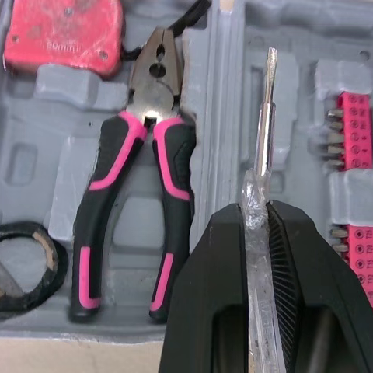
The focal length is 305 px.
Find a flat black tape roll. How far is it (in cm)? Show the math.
Pixel: (55, 264)
Opposite edges: (25, 221), (25, 312)
Apparent span = 312 - 221 = 91 px
Physical span ≈ 4.4 cm
Depth = focal length × physical span / apparent span = 305 × 4.4 / 91 = 14.7 cm
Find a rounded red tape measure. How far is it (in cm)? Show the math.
Pixel: (65, 35)
Opposite edges: (8, 32), (122, 39)
Apparent span = √((122 - 8)² + (39 - 32)²) = 114 px
Physical span ≈ 5.9 cm
Depth = focal length × physical span / apparent span = 305 × 5.9 / 114 = 15.8 cm
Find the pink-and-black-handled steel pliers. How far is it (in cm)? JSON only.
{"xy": [151, 116], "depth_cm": 16.2}
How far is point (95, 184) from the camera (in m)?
0.151
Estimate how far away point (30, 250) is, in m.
0.151
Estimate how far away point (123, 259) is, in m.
0.155
